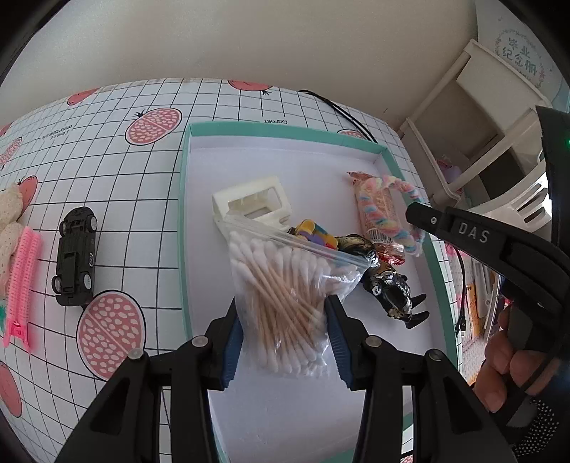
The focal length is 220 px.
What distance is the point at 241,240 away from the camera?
0.120 m

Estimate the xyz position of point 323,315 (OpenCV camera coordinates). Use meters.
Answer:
(0.021, 0.039, 0.115)

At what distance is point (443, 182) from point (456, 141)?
10.24 inches

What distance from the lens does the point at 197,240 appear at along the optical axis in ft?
0.502

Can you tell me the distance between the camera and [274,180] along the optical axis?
0.155 metres

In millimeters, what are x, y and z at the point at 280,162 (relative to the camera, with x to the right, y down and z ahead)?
(-3, -81, 203)

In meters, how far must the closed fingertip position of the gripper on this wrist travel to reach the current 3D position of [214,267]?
0.056

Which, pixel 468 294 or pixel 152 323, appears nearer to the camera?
pixel 152 323

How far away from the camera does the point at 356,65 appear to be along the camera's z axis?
28.8 centimetres

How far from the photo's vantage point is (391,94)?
0.341 metres

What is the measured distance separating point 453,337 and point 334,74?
0.447m

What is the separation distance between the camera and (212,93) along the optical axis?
0.747 ft

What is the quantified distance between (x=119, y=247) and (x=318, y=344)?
0.515 ft

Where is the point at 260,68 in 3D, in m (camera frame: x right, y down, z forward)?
(-0.042, -0.315, 0.295)

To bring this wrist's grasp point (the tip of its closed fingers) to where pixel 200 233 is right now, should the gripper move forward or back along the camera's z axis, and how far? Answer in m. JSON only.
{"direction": "forward", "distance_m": 0.025}

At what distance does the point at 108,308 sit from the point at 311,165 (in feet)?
0.729

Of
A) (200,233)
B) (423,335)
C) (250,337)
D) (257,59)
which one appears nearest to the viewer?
(250,337)

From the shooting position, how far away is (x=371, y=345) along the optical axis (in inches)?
2.89

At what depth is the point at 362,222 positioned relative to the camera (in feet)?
0.638

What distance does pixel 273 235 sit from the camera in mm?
124

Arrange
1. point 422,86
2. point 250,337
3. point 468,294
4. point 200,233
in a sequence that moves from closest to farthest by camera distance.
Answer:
point 250,337 < point 200,233 < point 468,294 < point 422,86

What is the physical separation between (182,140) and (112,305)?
166mm

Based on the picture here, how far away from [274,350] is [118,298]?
0.380 ft

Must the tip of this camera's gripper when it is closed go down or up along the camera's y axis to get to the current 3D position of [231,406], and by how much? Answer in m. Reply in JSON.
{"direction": "down", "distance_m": 0.074}

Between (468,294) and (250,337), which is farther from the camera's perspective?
(468,294)

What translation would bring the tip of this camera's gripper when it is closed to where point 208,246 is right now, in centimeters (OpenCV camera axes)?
(-5.5, -3.4, 2.3)

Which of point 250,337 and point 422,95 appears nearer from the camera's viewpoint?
point 250,337
